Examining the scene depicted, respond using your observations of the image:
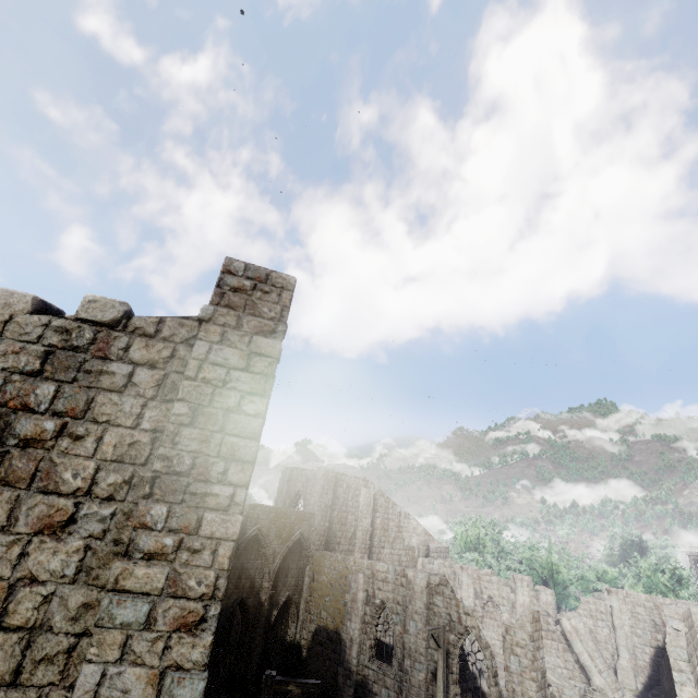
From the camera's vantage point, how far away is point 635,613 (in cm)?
2683

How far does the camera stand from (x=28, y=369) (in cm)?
498

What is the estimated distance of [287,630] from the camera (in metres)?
23.6

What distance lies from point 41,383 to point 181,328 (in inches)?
77.4

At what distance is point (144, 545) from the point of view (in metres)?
4.34

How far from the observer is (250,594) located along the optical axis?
21.8 metres

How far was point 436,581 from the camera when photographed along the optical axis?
63.2 ft

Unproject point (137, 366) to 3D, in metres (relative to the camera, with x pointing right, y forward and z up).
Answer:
(-3.25, 5.38, -0.28)

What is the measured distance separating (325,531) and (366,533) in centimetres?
478

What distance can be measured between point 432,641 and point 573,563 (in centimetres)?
2467

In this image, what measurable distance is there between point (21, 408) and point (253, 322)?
3.33 metres

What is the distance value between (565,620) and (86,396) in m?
34.1

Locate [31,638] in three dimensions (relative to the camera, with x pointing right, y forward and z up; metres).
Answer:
(-3.62, 3.97, -3.30)

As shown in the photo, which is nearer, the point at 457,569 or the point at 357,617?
the point at 357,617

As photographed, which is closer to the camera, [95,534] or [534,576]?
[95,534]

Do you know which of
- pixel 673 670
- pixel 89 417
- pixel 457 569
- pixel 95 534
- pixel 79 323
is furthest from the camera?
pixel 457 569

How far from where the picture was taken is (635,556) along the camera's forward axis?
104 feet

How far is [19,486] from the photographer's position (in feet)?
14.6

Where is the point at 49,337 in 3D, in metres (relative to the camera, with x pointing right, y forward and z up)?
(-4.46, 5.20, 0.17)

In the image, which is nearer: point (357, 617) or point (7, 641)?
point (7, 641)

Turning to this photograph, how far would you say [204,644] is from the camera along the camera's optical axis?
4.14 meters

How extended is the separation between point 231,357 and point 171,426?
4.32ft

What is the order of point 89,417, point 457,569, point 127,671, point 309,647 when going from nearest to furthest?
point 127,671 < point 89,417 < point 309,647 < point 457,569
